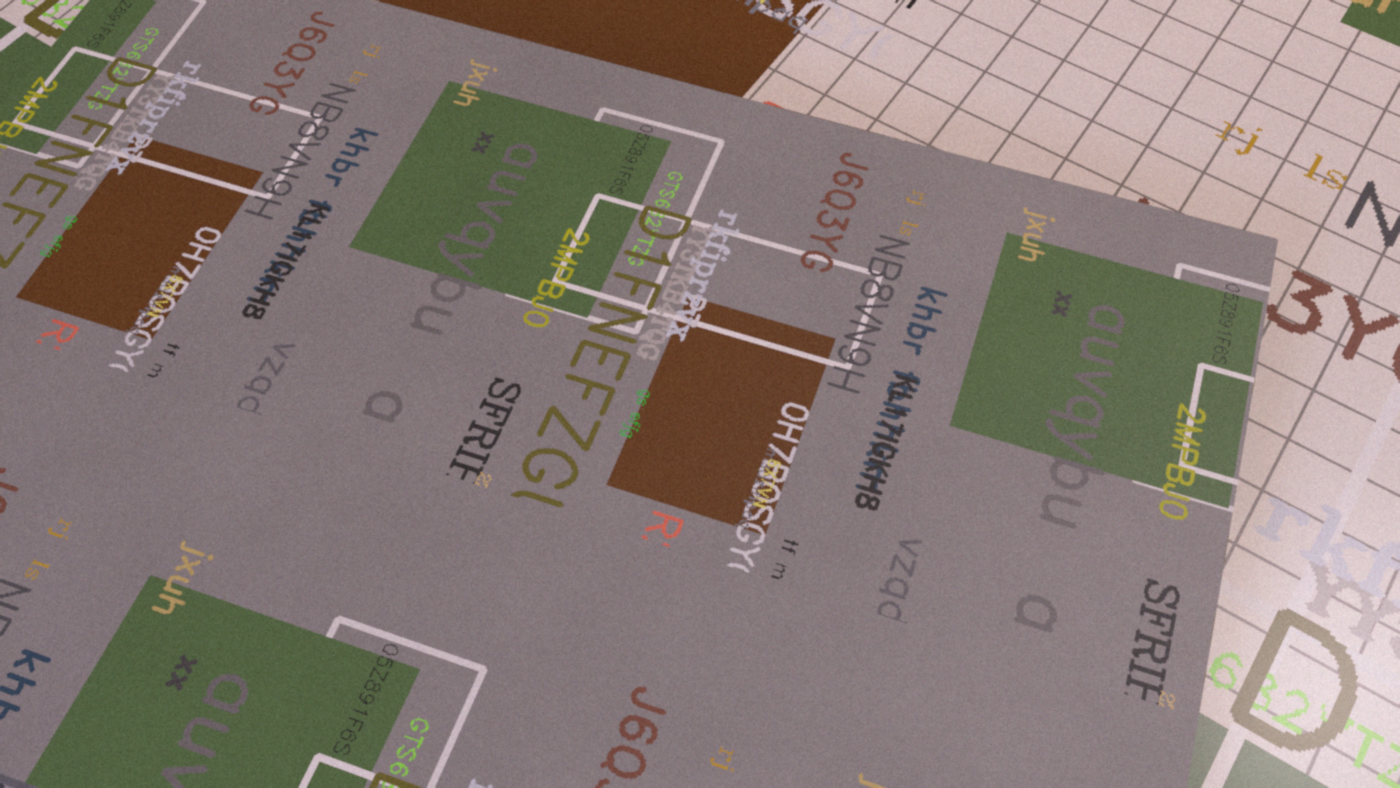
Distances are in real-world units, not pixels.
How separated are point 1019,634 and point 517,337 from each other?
3.48 inches

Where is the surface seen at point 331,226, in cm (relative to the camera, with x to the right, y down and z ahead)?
(-6.1, -2.8, 23.1)

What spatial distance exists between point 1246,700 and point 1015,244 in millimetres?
79

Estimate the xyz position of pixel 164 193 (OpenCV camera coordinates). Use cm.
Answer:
(-9.0, -3.4, 23.4)

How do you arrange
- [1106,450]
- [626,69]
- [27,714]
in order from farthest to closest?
[626,69]
[1106,450]
[27,714]

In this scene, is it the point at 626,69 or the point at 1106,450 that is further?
the point at 626,69

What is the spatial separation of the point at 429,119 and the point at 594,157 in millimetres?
30

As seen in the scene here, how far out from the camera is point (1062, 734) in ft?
0.613

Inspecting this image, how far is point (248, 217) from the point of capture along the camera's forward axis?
232mm

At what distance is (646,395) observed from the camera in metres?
0.214

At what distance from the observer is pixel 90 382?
0.704 feet

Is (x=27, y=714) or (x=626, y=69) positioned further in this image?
(x=626, y=69)

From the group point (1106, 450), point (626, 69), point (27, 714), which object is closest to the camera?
point (27, 714)

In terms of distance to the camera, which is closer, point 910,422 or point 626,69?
point 910,422

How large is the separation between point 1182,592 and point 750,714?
0.211 feet

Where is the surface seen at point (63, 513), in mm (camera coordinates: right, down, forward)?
(-93, 17, 203)

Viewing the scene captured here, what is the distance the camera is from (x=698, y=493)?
205 mm

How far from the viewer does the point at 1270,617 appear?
20.8 cm

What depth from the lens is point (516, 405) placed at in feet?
0.699

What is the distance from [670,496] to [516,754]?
1.71 inches

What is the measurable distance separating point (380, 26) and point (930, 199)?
10.5cm

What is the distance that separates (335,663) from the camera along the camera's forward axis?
7.53 inches

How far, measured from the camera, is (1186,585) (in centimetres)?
19.8
